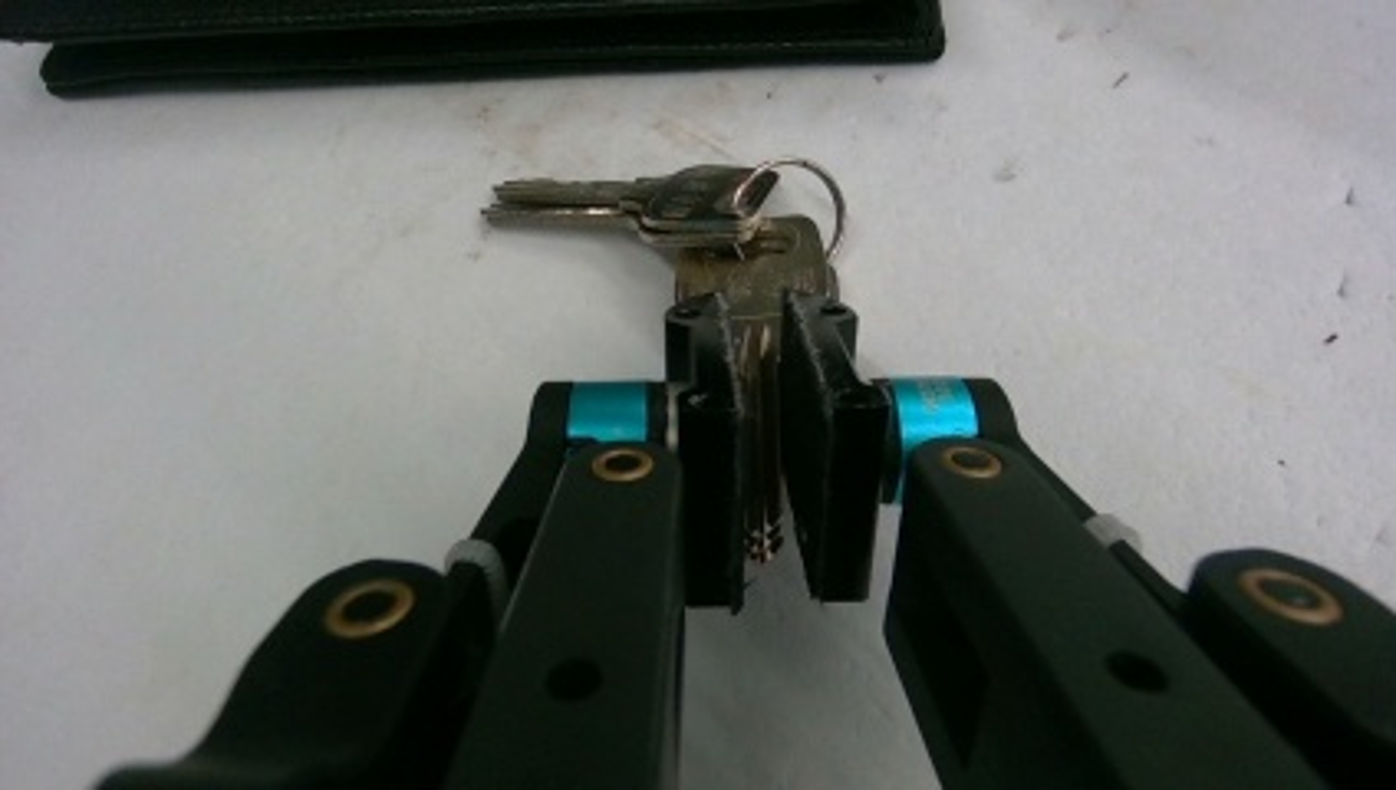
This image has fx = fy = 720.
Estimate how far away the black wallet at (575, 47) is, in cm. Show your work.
True size: about 18.0 cm
Endpoints: (54, 47), (943, 47)
Size in pixels = 943 - 54 = 889 px
Depth = focal length * true size / size in pixels = 720 * 18.0 / 889 = 14.6 cm
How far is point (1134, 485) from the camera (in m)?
0.102
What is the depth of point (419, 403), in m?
0.116
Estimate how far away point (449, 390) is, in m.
0.117
